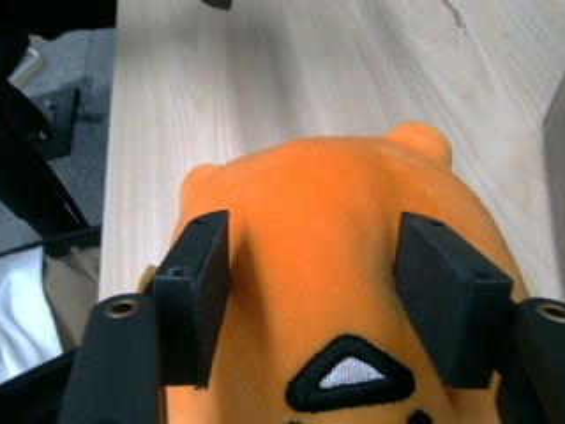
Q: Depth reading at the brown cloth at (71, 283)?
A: roughly 12.4 inches
